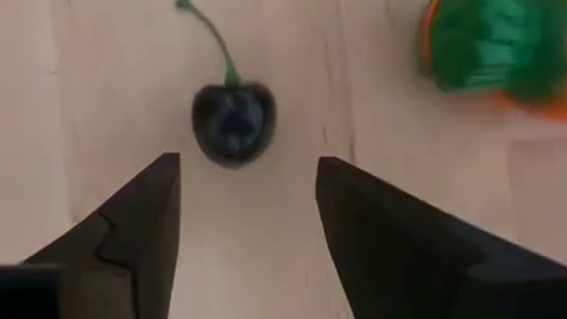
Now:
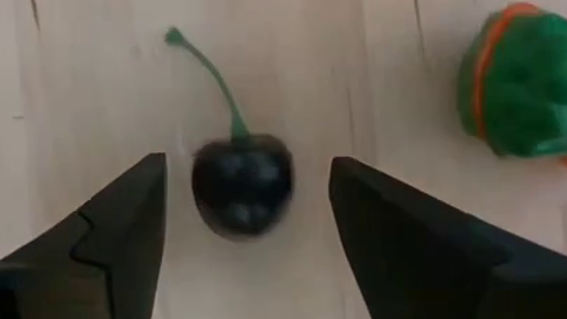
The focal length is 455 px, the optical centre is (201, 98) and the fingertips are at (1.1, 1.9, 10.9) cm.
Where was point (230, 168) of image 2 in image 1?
[224, 107]
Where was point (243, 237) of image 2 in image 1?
[235, 163]
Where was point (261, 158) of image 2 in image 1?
[249, 96]
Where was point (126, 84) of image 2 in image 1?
[142, 44]
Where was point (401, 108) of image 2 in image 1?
[371, 59]
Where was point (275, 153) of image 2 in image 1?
[261, 92]
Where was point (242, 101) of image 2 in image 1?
[236, 54]
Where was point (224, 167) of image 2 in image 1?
[218, 106]
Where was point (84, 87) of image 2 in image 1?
[108, 48]
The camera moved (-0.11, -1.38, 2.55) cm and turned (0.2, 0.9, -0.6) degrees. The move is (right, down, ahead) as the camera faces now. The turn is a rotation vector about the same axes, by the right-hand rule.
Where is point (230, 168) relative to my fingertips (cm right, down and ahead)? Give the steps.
In image 1: (224, 107)
Lens distortion: small
Without the rotation = (224, 107) rotated by (-0.2, -0.9, 0.6) degrees = (217, 109)
Disparity in y = 109 - 168 = -59 px
Pixels from centre = 109 - 98 = 11 px
Depth = (focal length · move down - pixels from centre · move ahead) / disparity = (455 · (-1.38) - 11 · 2.55) / (-59) = (-627.9 - 28.05) / (-59) = -655.95 / (-59) = 11.1 cm
Right of the camera = (x - centre x) · depth / focal length = (230 - 201) · 11.1 / 455 = 0.7 cm
Down from the camera = (y - centre y) · depth / focal length = (168 - 98) · 11.1 / 455 = 1.7 cm
Offset = (right, down, depth) - fingertips = (0.7, 1.7, 11.1) - (1.1, 1.9, 10.9) = (-0.4, -0.2, 0.2) cm
Between the fingers? yes
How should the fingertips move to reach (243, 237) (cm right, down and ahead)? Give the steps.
In image 1: (235, 163)
Lens distortion: small
Without the rotation = (235, 163) rotated by (-0.2, -0.9, 0.6) degrees = (227, 165)
Disparity in y = 165 - 237 = -72 px
Pixels from centre = 165 - 98 = 67 px
Depth = (focal length · move down - pixels from centre · move ahead) / disparity = (455 · (-1.38) - 67 · 2.55) / (-72) = (-627.9 - 170.85) / (-72) = -798.75 / (-72) = 11.1 cm
Right of the camera = (x - centre x) · depth / focal length = (243 - 201) · 11.1 / 455 = 1.0 cm
Down from the camera = (y - centre y) · depth / focal length = (237 - 98) · 11.1 / 455 = 3.4 cm
Offset = (right, down, depth) - fingertips = (1.0, 3.4, 11.1) - (1.1, 1.9, 10.9) = (-0.1, 1.5, 0.2) cm
Between the fingers? maybe
